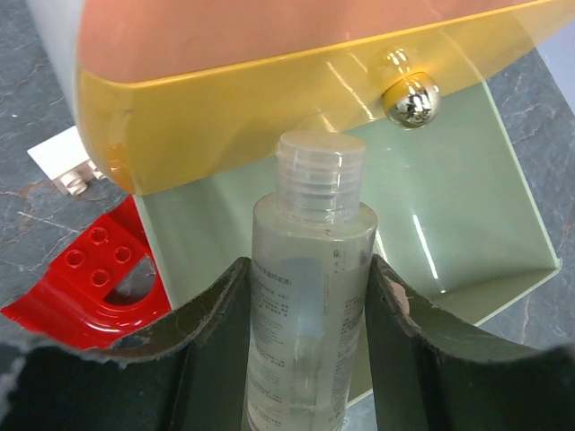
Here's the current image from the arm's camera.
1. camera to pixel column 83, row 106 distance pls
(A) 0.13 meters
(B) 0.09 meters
B
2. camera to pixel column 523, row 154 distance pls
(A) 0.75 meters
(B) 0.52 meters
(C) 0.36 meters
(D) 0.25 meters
C
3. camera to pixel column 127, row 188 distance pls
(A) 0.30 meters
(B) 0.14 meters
B
